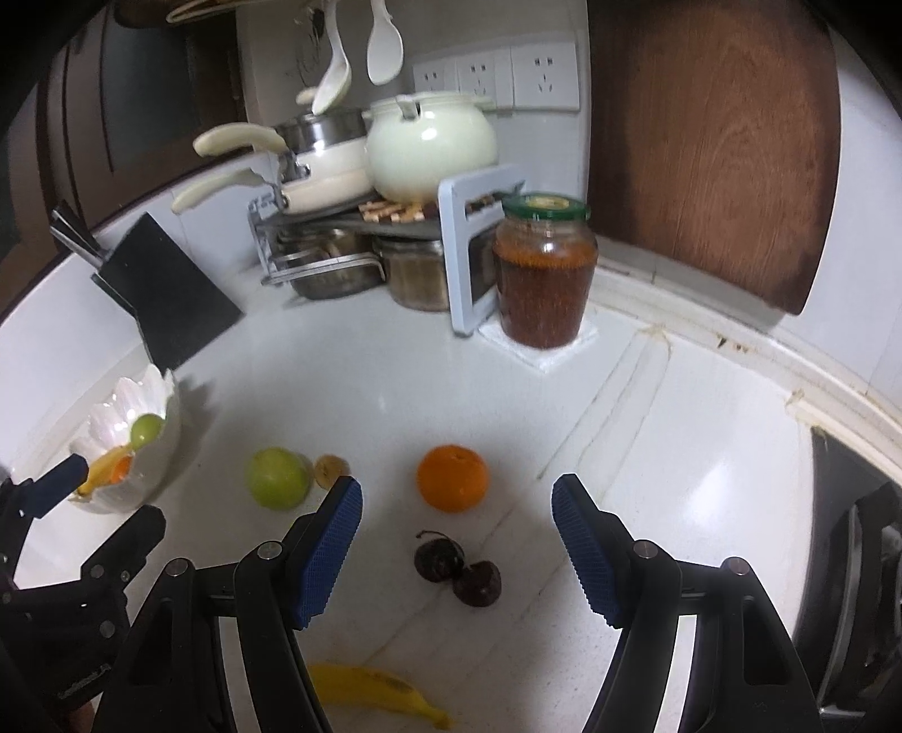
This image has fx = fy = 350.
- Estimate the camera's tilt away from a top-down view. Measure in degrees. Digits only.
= 50
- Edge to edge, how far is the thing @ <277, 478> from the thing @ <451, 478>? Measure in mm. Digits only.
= 85
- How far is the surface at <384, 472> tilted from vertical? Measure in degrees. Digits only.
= 90
